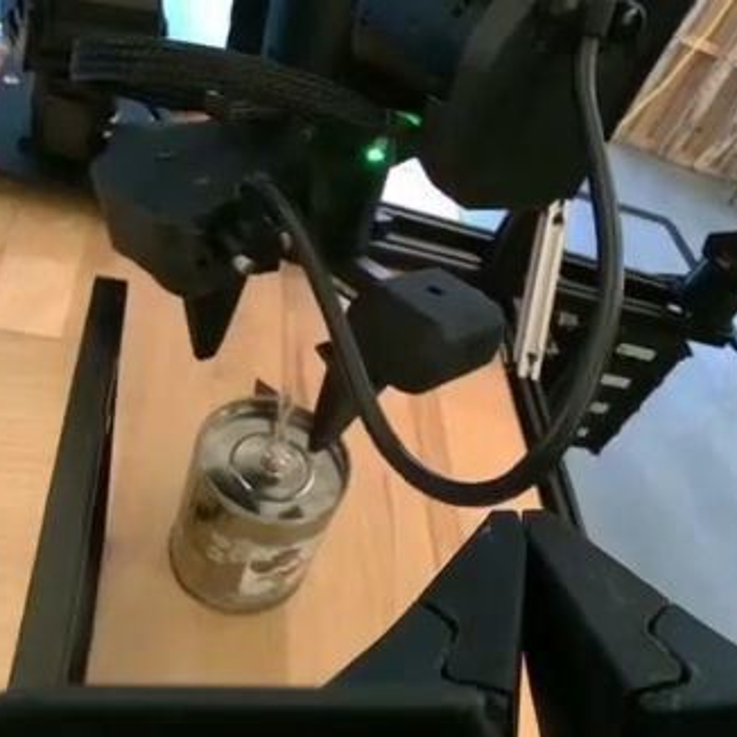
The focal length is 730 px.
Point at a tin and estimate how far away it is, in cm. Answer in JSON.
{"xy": [263, 496], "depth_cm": 34.5}
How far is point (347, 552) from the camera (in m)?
0.444
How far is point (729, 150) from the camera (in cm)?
366.3
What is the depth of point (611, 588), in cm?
7.7
